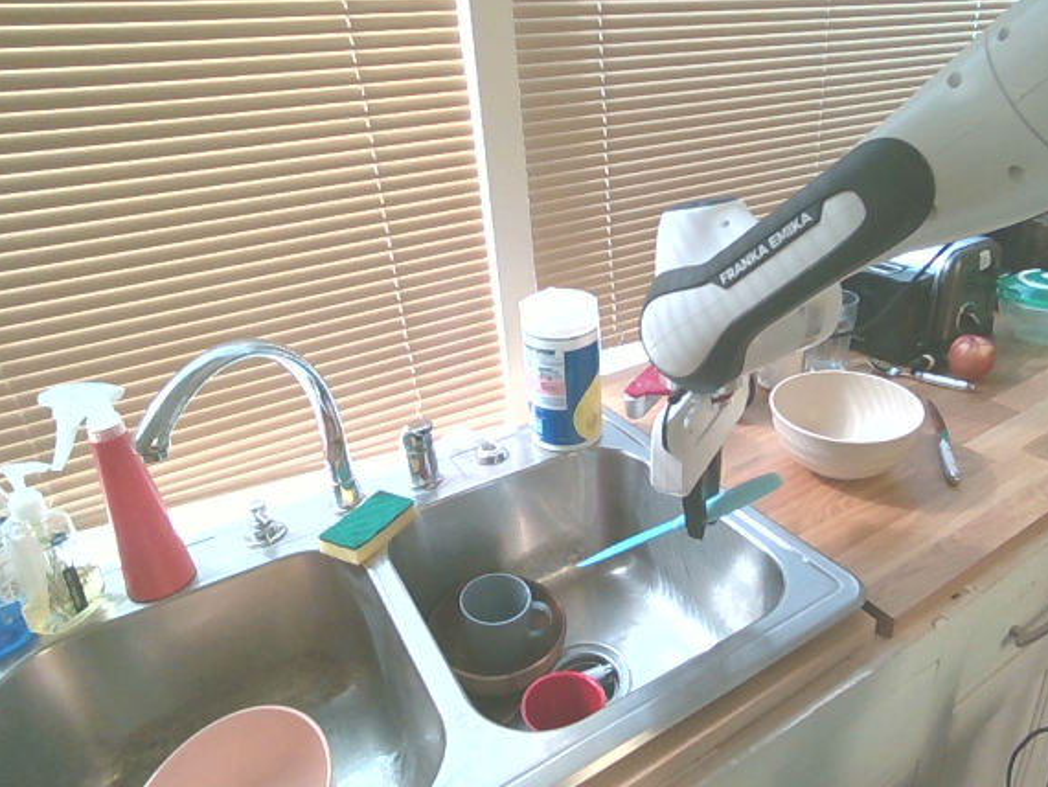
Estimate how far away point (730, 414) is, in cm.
77.9
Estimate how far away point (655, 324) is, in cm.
56.6
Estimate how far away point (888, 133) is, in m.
0.439
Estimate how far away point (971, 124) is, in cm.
40.9
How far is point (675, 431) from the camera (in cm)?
66.0
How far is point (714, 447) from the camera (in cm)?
73.8
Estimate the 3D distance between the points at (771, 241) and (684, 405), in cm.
24.1
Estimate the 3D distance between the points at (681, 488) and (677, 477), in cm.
1.1
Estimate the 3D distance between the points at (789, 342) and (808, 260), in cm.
12.8
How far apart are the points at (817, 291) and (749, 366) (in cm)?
10.4
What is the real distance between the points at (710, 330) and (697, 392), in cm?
6.0
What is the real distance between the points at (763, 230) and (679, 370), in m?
0.128
